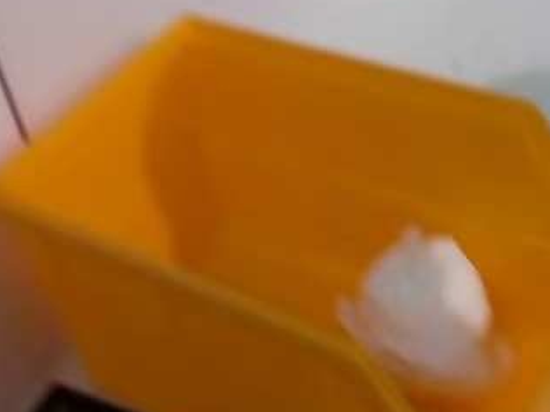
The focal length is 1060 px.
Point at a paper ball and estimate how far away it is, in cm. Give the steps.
Pixel: (423, 308)
Endpoints: (375, 259), (492, 376)
Apparent span = √((492 - 375)² + (376 - 259)²) = 165 px
Actual span ≈ 6.5 cm
Depth = focal length · actual span / apparent span = 1060 · 6.5 / 165 = 41.8 cm
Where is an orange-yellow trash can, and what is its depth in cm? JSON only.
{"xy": [207, 240], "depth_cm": 53.2}
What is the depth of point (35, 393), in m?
0.493
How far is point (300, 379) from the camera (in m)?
0.357
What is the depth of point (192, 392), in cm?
41.7
